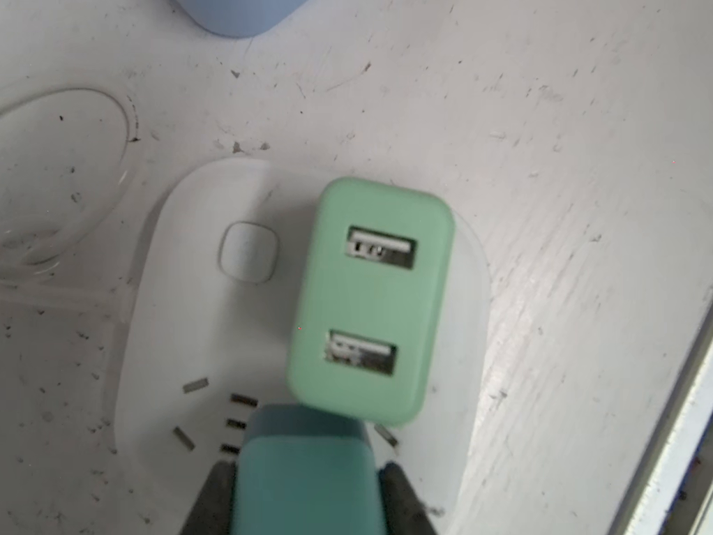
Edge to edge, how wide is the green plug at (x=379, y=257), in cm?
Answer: 2.5 cm.
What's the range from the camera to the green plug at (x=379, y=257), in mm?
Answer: 88 mm.
